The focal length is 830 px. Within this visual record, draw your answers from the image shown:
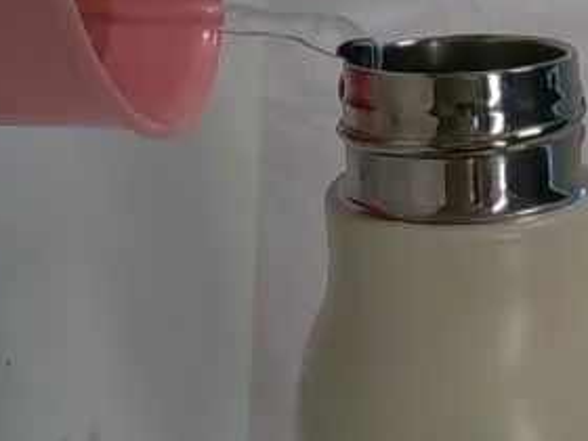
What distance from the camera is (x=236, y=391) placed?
0.426 m

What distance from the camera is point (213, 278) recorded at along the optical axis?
40.1 cm

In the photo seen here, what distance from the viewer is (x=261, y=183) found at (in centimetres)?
55.4

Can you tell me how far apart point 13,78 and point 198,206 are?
259 millimetres

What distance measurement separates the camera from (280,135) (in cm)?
56.1

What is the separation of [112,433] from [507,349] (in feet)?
0.654

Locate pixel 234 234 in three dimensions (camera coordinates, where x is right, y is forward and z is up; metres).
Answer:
(-0.029, 0.435, -0.007)

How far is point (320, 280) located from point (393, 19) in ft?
0.610

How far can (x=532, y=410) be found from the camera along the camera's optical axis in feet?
0.437

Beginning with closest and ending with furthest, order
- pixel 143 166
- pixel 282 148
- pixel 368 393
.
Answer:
pixel 368 393 → pixel 143 166 → pixel 282 148

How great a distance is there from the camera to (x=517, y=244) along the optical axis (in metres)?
0.130

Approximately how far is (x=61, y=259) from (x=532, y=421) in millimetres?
182

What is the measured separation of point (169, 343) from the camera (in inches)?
13.77

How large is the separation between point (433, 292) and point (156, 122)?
53 millimetres

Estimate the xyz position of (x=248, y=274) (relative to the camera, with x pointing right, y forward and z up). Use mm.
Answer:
(-23, 454, -29)

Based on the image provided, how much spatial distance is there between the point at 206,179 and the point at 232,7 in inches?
3.95

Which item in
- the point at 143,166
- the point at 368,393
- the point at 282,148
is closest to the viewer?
the point at 368,393

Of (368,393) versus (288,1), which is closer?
(368,393)

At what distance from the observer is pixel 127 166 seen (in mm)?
323

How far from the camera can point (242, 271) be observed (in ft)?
1.451

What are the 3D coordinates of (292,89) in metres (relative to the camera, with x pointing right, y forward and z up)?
(0.001, 0.569, 0.089)
